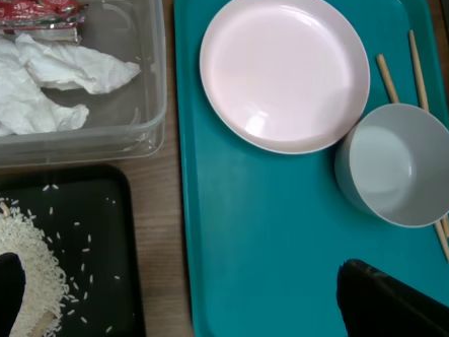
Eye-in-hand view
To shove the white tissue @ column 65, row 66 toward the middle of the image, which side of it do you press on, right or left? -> Left.
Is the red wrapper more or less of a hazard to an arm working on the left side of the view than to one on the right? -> More.
